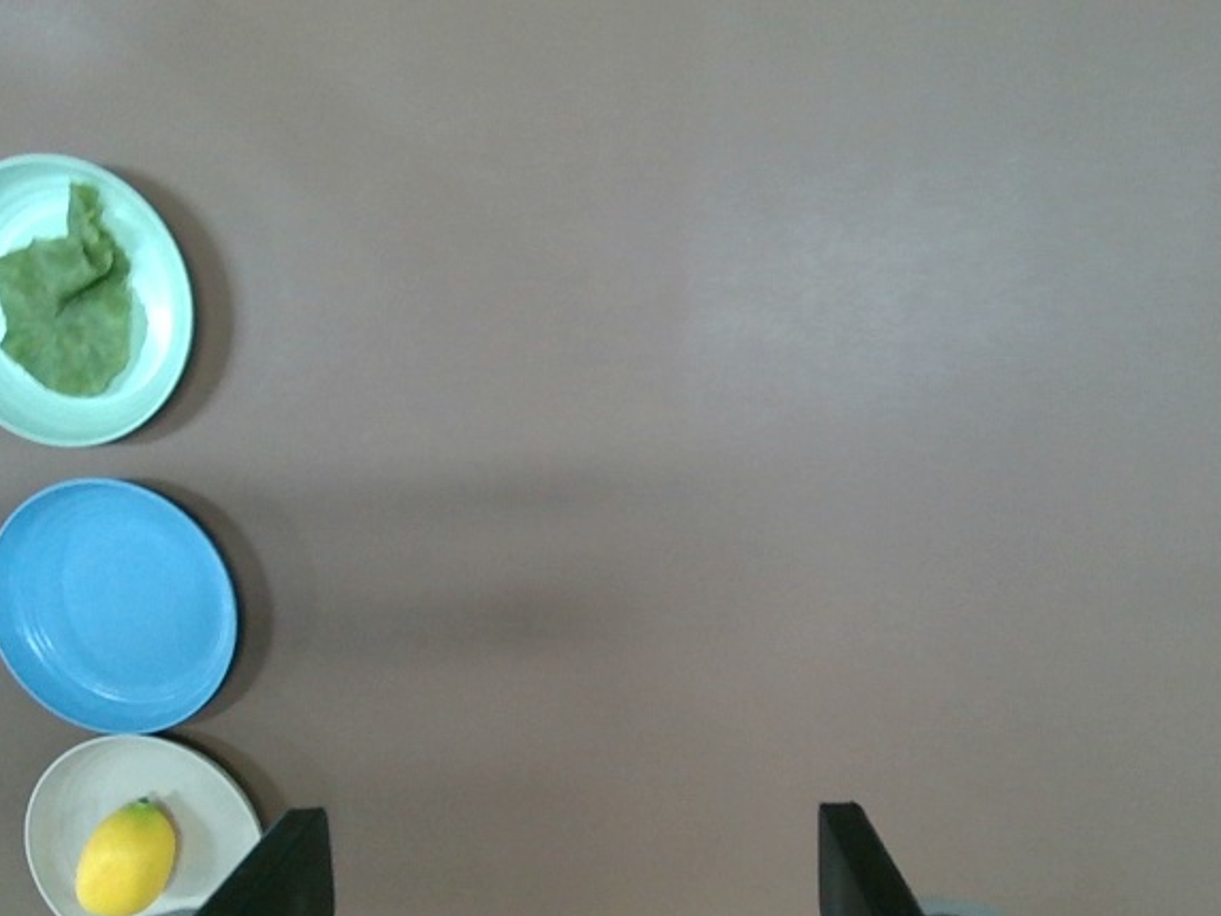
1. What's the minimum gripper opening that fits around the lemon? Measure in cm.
6.5
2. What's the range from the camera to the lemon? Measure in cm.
61.1
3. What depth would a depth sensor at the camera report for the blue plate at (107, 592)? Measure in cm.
63.0
